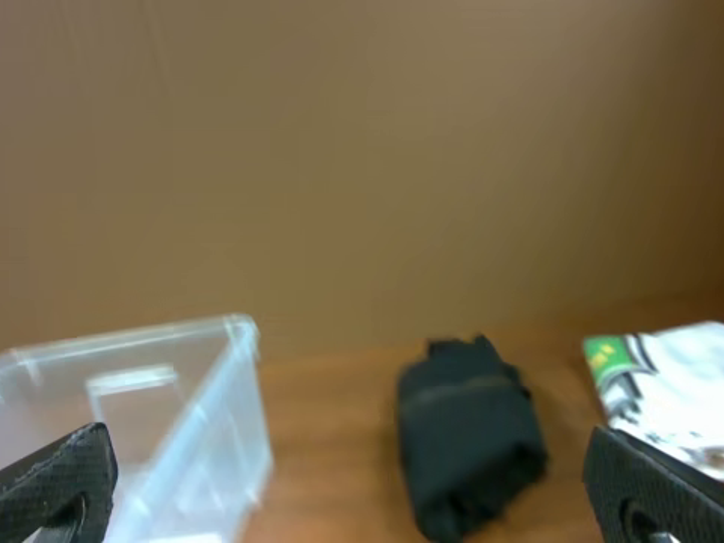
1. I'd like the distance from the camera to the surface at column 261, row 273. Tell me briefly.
Roughly 624 mm from the viewpoint.
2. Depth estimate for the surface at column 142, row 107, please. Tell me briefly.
It's about 556 mm away.
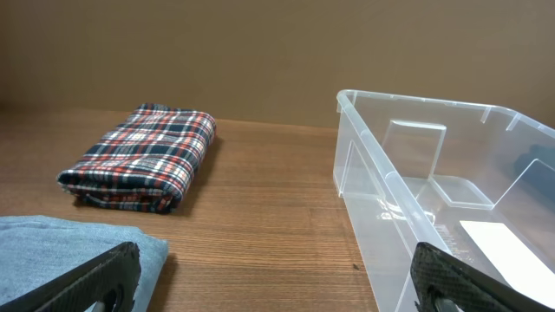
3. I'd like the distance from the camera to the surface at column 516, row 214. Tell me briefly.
Roughly 388 mm from the viewpoint.
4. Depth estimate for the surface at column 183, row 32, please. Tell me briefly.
It's about 530 mm away.
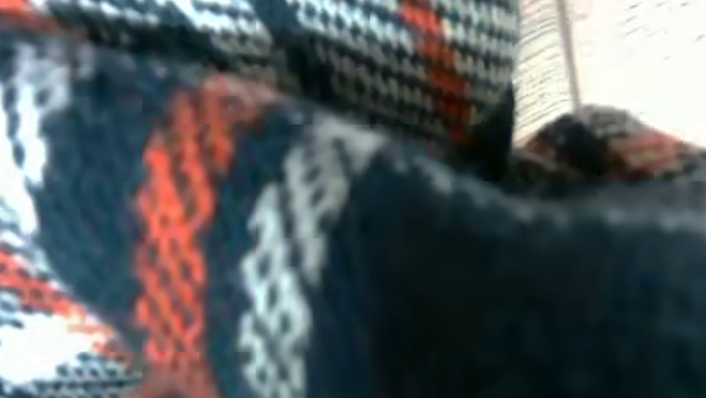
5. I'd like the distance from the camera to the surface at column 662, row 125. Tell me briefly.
Roughly 179 mm from the viewpoint.
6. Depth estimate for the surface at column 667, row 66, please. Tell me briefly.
It's about 171 mm away.
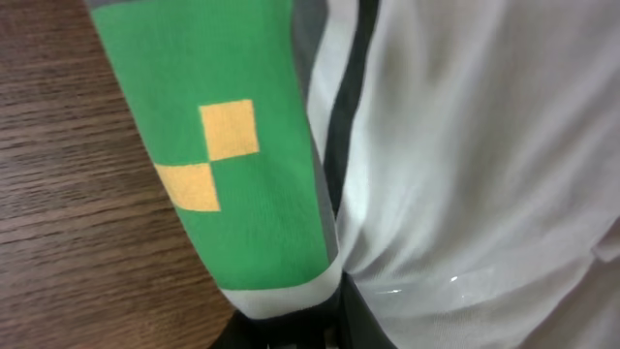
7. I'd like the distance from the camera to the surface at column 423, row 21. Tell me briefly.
Roughly 102 mm from the viewpoint.
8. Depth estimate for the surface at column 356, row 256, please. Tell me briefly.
It's about 114 mm away.
